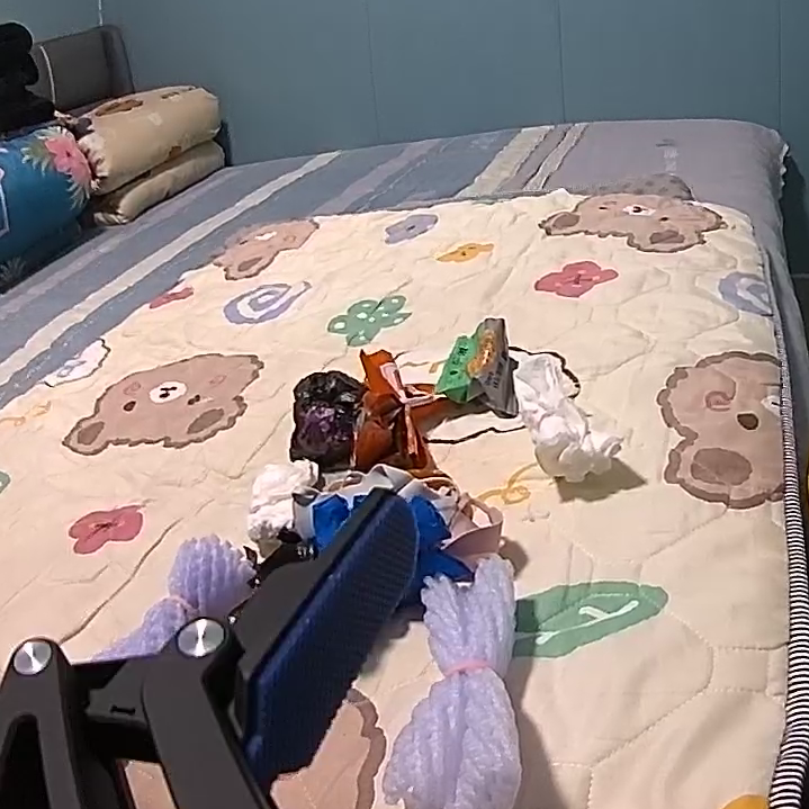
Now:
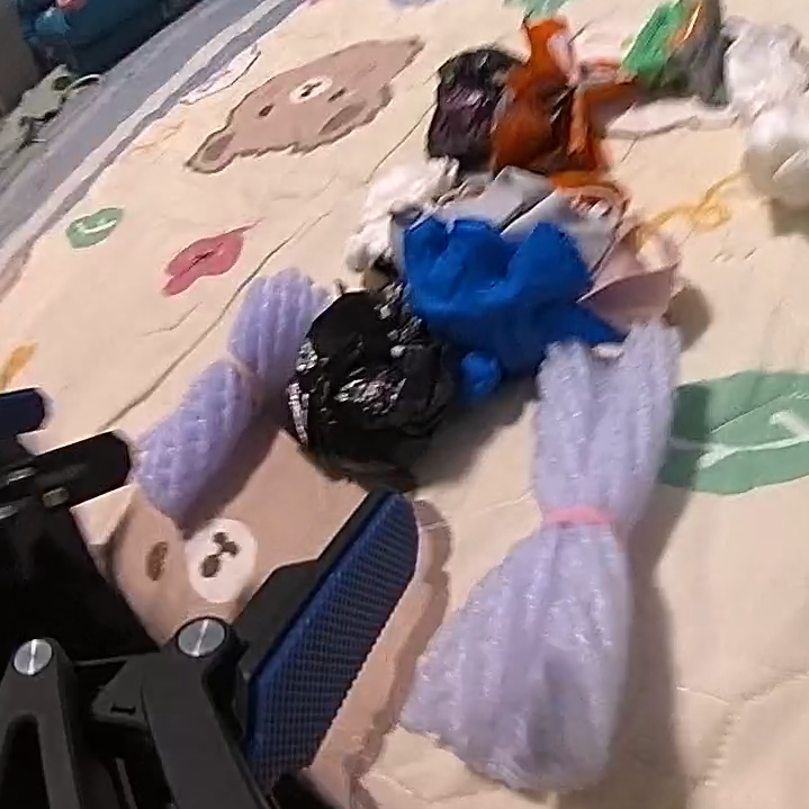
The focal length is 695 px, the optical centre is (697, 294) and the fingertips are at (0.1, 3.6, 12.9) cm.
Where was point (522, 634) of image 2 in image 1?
[450, 732]
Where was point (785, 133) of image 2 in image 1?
[562, 431]
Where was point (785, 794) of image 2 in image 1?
[637, 807]
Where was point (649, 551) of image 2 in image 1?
[516, 693]
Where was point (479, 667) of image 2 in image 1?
[428, 752]
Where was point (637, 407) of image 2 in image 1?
[493, 604]
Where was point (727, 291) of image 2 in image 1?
[535, 541]
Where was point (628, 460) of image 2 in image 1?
[494, 633]
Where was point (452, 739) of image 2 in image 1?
[418, 796]
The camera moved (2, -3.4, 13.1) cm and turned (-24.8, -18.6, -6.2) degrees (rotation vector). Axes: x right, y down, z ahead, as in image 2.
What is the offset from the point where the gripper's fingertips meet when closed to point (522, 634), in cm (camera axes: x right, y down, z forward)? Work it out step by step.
Same point in image 1: (450, 732)
Lens distortion: too large to triangulate
Depth ≈ 14.9 cm
Right of the camera ≈ -4.2 cm
Down from the camera ≈ 8.2 cm
From the fingertips = (right, down, depth) - fingertips = (-4.2, 8.2, 14.9) - (0.1, 3.6, 12.9) = (-4.3, 4.6, 2.0) cm
If I closed now, would that point be between the fingertips? no
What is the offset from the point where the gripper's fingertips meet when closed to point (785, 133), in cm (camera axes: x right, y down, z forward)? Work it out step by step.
Same point in image 1: (562, 431)
Lens distortion: too large to triangulate
Depth ≈ 27.4 cm
Right of the camera ≈ 3.6 cm
Down from the camera ≈ -6.5 cm
From the fingertips = (right, down, depth) - fingertips = (3.6, -6.5, 27.4) - (0.1, 3.6, 12.9) = (3.5, -10.1, 14.5) cm
If I closed now, would that point be between the fingertips? no
